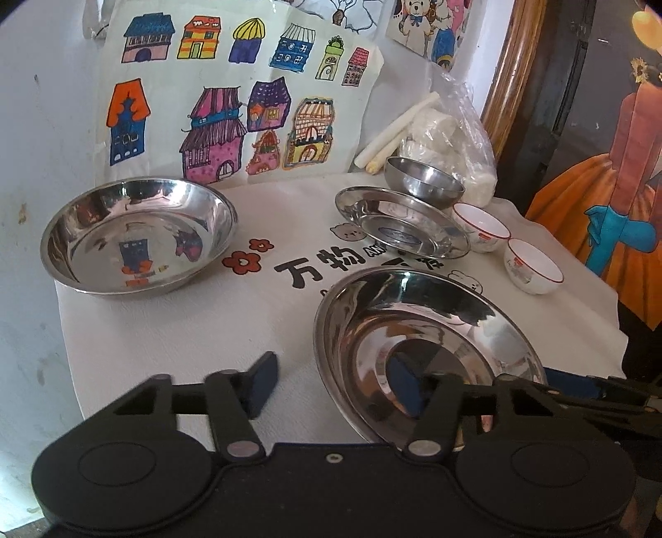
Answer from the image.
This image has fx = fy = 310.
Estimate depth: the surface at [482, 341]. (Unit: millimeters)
217 mm.
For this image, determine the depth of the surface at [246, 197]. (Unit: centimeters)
33.1 cm.
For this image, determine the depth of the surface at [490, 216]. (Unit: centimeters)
39.7 cm.
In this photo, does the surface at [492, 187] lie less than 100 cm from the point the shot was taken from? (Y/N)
Y.
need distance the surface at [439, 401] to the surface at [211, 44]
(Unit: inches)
13.1 in.
